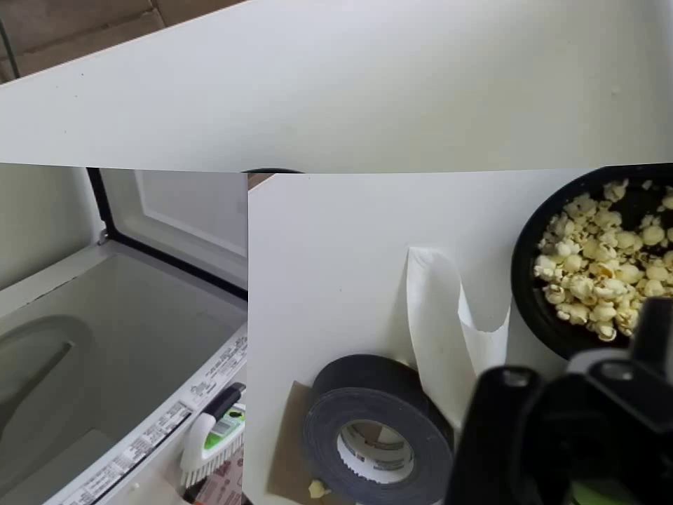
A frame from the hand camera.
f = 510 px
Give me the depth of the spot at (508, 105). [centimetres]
Depth: 52.1 cm.
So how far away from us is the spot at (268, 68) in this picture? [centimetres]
Roughly 42.5 cm from the viewpoint.
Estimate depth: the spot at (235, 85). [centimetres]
It's roughly 42.0 cm from the lens.
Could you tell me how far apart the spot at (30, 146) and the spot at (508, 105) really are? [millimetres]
Estimated: 430 mm.
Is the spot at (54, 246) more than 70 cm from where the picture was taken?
No
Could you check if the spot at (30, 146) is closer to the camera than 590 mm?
Yes
